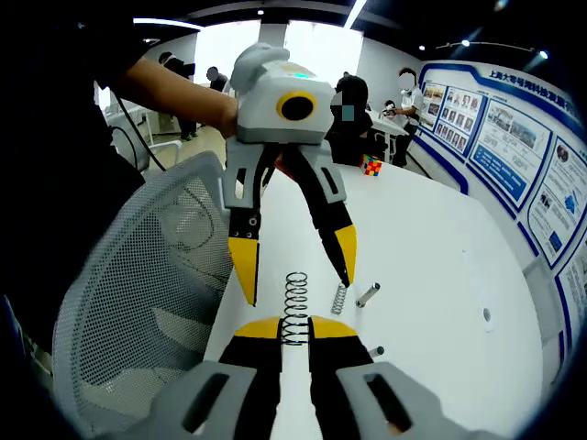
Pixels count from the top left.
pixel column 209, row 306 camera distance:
0.312 metres
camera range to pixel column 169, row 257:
0.233 metres
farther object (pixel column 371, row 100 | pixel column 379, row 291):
Pixel column 371, row 100
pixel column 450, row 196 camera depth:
0.680 metres
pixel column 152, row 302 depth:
0.194 metres
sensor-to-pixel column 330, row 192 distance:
0.156 metres
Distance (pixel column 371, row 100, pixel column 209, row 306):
4.858 metres
